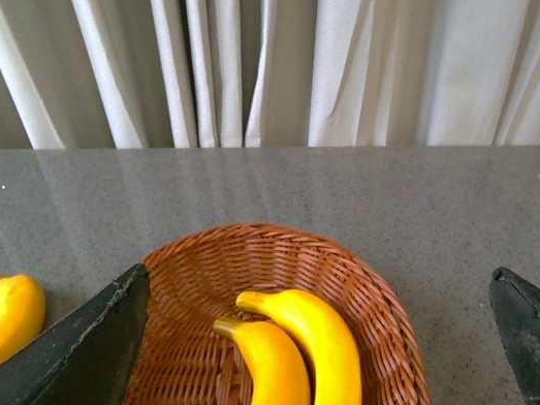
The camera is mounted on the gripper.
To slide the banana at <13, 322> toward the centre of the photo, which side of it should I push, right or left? Left.
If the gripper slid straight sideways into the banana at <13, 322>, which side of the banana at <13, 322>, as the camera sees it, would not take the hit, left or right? Left.
